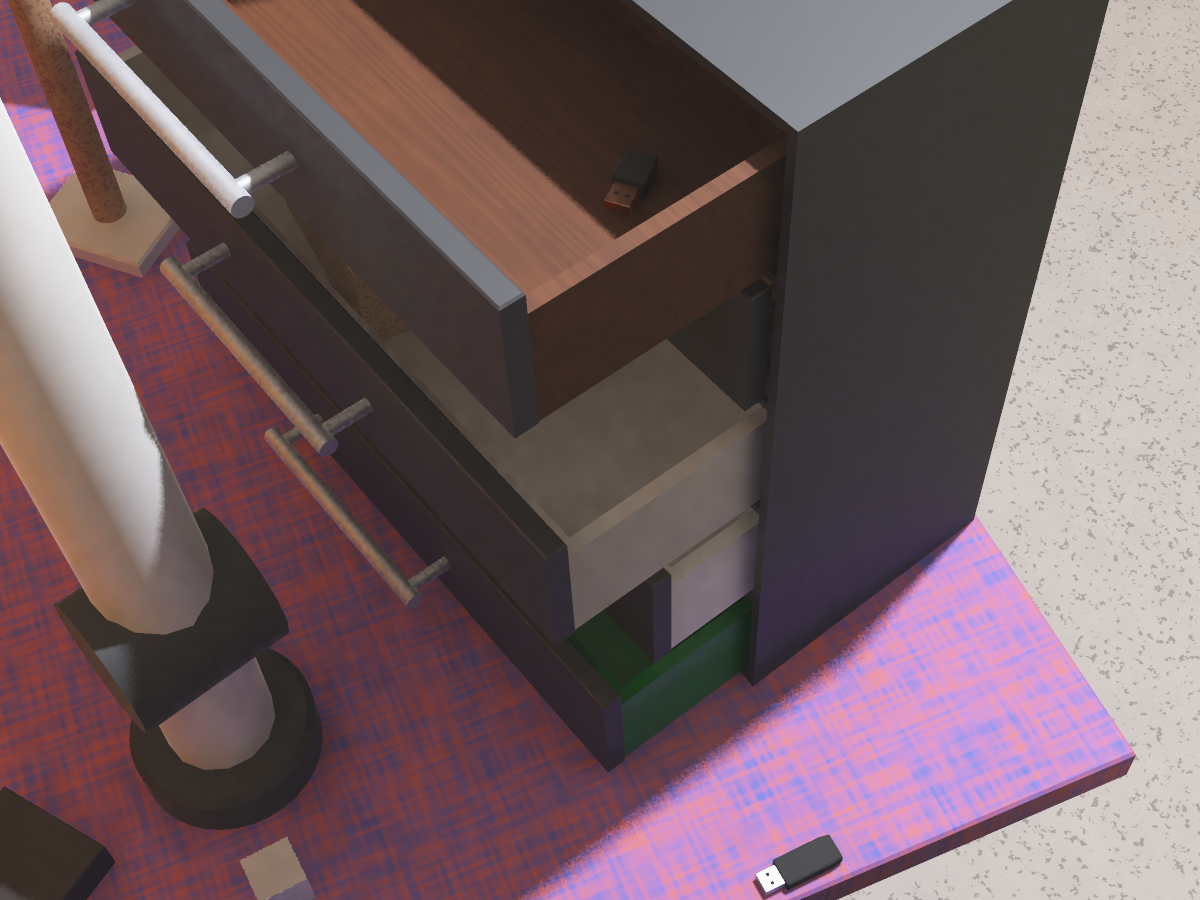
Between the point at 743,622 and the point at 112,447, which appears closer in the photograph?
the point at 112,447

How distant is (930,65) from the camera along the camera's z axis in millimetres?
670

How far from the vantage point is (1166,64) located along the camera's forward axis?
2.52 metres

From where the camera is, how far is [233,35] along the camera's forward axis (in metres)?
0.69

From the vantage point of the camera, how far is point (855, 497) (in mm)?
909

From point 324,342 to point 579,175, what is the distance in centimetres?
18.0

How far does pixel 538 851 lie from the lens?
941 millimetres

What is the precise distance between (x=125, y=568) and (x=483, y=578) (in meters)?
0.23

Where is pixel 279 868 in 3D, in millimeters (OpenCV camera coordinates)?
(-171, 223, 911)

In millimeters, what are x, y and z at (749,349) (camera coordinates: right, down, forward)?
(65, -44, 743)

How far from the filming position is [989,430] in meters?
0.97

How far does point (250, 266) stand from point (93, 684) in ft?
0.95

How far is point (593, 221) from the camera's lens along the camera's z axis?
731 mm

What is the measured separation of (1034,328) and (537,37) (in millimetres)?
1554

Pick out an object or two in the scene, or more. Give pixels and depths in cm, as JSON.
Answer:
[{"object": "cube", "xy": [277, 873], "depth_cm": 91.0}]

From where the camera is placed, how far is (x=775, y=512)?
854mm

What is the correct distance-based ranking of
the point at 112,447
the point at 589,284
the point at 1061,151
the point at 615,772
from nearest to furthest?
the point at 589,284, the point at 112,447, the point at 1061,151, the point at 615,772

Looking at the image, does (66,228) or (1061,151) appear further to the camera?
(66,228)
